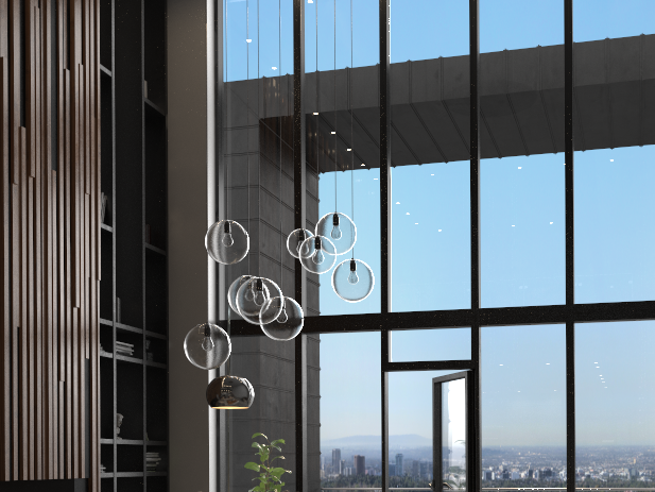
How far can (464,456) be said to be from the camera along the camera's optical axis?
847 centimetres

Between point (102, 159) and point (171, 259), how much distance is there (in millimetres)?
1206

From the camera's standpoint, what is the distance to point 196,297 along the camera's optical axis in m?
9.24

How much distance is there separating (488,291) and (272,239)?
222cm

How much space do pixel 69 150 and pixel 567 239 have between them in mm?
4218

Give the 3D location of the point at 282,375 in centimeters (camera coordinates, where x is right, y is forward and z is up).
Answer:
(-44, 908, -124)

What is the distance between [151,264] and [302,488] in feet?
8.67

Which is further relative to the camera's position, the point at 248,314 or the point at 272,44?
the point at 272,44

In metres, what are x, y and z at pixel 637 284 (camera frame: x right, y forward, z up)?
(2.74, 8.20, -0.31)

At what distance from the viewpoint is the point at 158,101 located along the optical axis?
9752 millimetres

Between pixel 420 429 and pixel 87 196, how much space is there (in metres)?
19.5

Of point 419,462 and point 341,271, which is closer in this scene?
point 341,271

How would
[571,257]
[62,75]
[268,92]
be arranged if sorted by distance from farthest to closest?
[268,92], [571,257], [62,75]

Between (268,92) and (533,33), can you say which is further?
(268,92)

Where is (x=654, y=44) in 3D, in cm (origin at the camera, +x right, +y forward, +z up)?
(290, 862, 176)

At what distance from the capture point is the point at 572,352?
26.7ft

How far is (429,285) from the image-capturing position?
8.80 m

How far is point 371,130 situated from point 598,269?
8.38 ft

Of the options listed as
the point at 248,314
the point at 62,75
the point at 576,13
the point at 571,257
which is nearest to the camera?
the point at 248,314

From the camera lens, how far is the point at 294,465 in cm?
884

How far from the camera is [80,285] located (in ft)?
25.0

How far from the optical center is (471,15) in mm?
9120

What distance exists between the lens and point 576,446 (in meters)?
8.04
